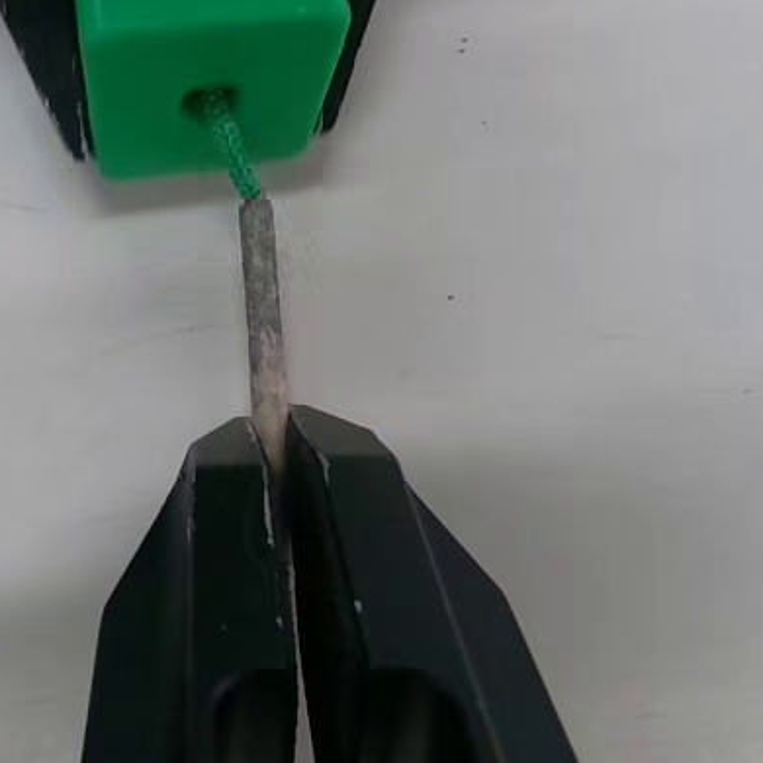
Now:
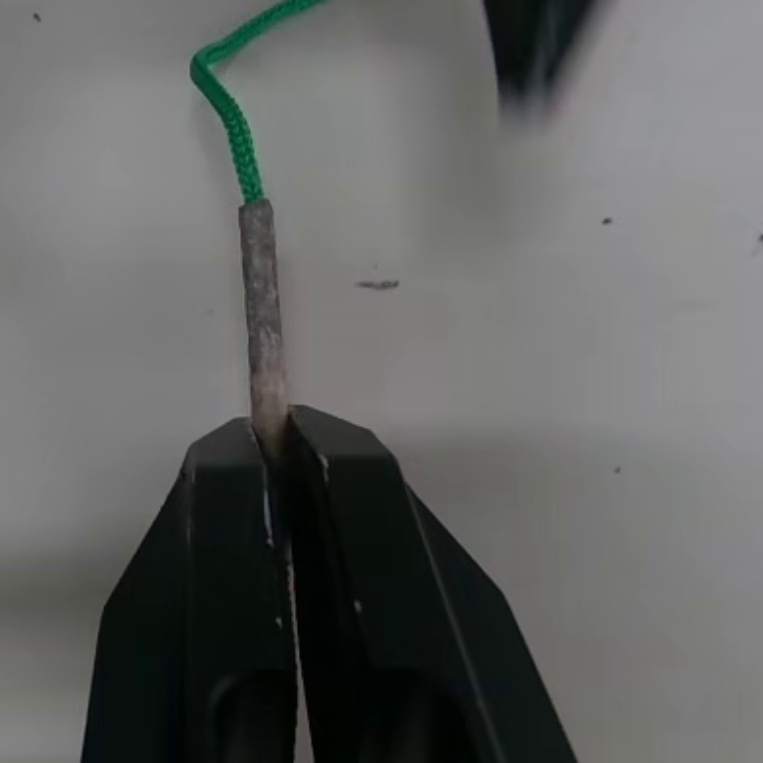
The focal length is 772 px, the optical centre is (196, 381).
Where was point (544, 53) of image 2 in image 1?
moved
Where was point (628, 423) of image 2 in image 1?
[459, 21]
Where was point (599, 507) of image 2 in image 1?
[444, 87]
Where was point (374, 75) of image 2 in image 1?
out of view
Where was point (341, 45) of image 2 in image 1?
out of view
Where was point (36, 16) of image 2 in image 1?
out of view
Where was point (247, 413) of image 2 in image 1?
moved
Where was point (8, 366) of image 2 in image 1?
out of view
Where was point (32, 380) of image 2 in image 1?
out of view
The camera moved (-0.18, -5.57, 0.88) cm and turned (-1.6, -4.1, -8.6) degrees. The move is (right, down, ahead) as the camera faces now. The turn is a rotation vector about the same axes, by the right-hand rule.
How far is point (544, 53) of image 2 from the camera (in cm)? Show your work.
Match in image 1: it moved, so can't triangulate
Estimated depth ≈ 7.1 cm
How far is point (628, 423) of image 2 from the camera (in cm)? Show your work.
Match in image 1: (459, 21)
Lens distortion: small
Corrected for the turn = (459, 21) rotated by (1.6, 4.1, 8.6) degrees = (582, 33)
Disparity in y = 33 - 423 = -390 px
Pixels from centre = 33 - 381 = -348 px
Depth = (focal length * move down - pixels from centre * move ahead) / disparity = (772 * (-5.57) - (-348) * 0.88) / (-390) = (-4300.04 - (-306.24)) / (-390) = -3993.8 / (-390) = 10.2 cm
